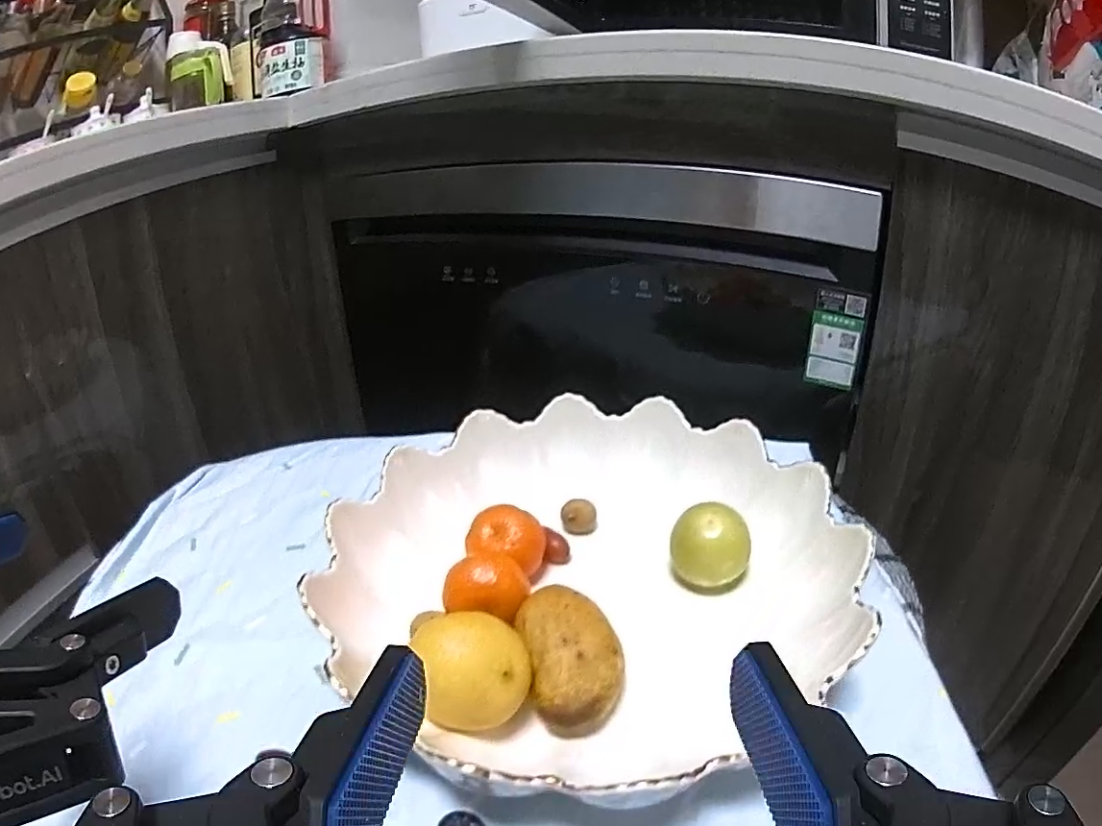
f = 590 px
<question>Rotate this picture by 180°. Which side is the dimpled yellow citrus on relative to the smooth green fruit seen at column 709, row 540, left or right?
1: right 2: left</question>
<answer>1</answer>
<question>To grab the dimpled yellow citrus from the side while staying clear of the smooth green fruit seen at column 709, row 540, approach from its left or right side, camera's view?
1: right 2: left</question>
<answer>2</answer>
